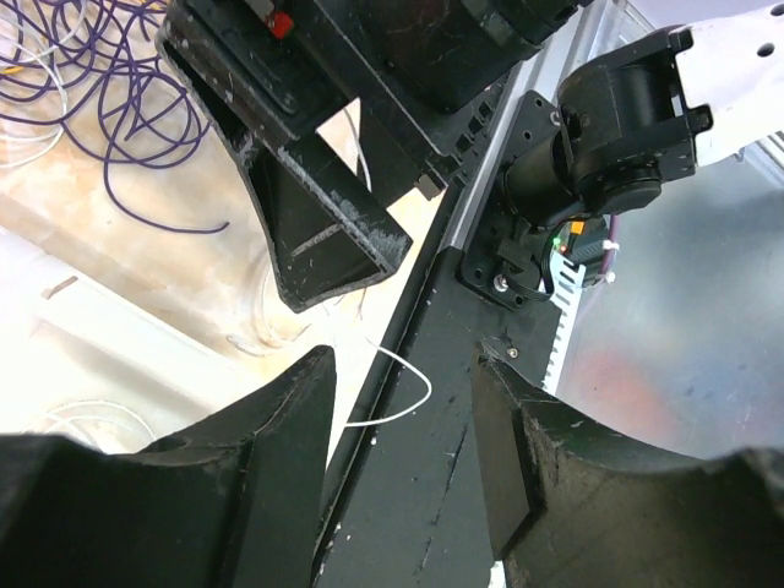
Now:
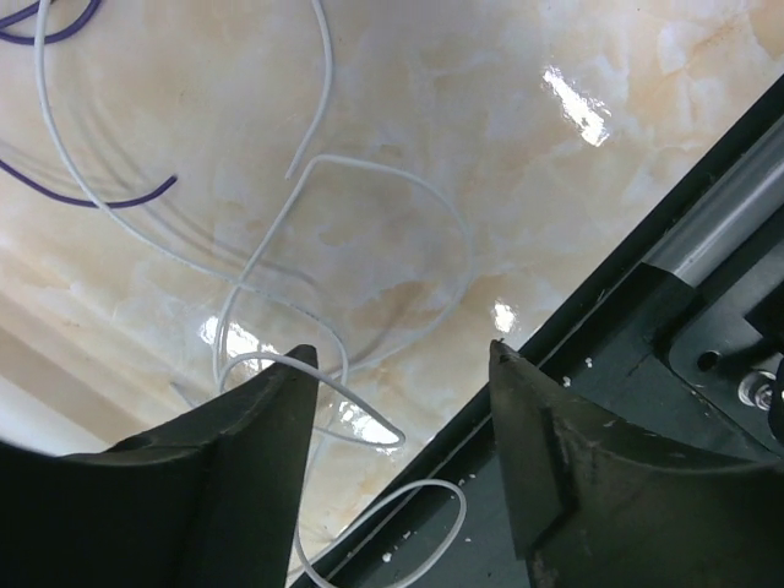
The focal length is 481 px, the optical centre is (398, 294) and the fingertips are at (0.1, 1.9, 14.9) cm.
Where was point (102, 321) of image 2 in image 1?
[186, 306]
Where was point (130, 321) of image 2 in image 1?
[203, 304]
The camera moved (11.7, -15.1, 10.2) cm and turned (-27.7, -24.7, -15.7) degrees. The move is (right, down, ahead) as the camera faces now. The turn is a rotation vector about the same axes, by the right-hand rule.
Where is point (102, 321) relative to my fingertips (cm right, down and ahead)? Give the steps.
Match in image 1: (186, 306)
Lens distortion: small
With the camera's turn undone = (186, 306) rotated by (27.7, 24.7, 15.7) degrees = (433, 32)
Parallax in x = 433 - 102 = 331 px
Pixels from centre = 433 - 398 = 35 px
Depth = (focal length * move right - pixels from centre * move ahead) / parallax = (481 * 11.7 - 35 * 10.2) / 331 = (5627.7 - 357) / 331 = 5270.7 / 331 = 15.9 cm
Right of the camera = (x - centre x) * depth / focal length = (102 - 398) * 15.9 / 481 = -9.8 cm
Down from the camera = (y - centre y) * depth / focal length = (321 - 294) * 15.9 / 481 = 0.9 cm
Offset = (right, down, depth) - fingertips = (-9.8, 0.9, 15.9) - (0.1, 1.9, 14.9) = (-9.9, -1.0, 1.0) cm
Is that point where the fingertips would close? no
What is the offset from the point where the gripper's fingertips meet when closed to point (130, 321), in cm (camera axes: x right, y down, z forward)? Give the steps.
Match in image 1: (203, 304)
Lens distortion: small
With the camera's turn undone = (203, 304) rotated by (27.7, 24.7, 15.7) degrees = (450, 33)
Parallax in x = 450 - 130 = 320 px
Pixels from centre = 450 - 398 = 52 px
Depth = (focal length * move right - pixels from centre * move ahead) / parallax = (481 * 11.7 - 52 * 10.2) / 320 = (5627.7 - 530.4) / 320 = 5097.3 / 320 = 15.9 cm
Right of the camera = (x - centre x) * depth / focal length = (130 - 398) * 15.9 / 481 = -8.9 cm
Down from the camera = (y - centre y) * depth / focal length = (321 - 294) * 15.9 / 481 = 0.9 cm
Offset = (right, down, depth) - fingertips = (-8.9, 0.9, 15.9) - (0.1, 1.9, 14.9) = (-9.0, -1.0, 1.0) cm
Is that point where the fingertips would close? no
